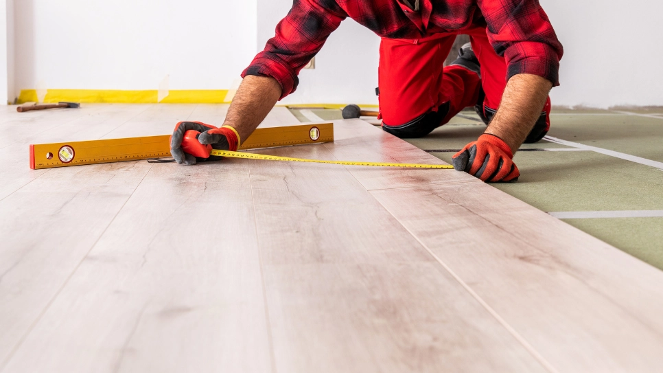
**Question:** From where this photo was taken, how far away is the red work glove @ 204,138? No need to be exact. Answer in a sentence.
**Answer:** The distance between the lens and the red work glove @ 204,138 is 1.6 m.

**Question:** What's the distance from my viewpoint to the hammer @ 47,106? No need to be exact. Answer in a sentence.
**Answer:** From where the picture was taken, the hammer @ 47,106 is about 3.0 m away.

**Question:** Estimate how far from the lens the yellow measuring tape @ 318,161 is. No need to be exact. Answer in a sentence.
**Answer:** From the viewpoint of this photo, the yellow measuring tape @ 318,161 is 1.7 m away.

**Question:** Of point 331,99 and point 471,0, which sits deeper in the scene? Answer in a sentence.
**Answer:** Of point 331,99 and point 471,0, the one with the larger depth is point 331,99.

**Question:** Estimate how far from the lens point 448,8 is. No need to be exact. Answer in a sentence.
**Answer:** Point 448,8 has a depth from the camera of 1.8 m.

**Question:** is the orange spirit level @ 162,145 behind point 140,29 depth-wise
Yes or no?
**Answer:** No.

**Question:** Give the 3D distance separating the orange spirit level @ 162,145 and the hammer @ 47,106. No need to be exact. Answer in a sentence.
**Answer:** From the orange spirit level @ 162,145 to the hammer @ 47,106 it is 1.3 m.

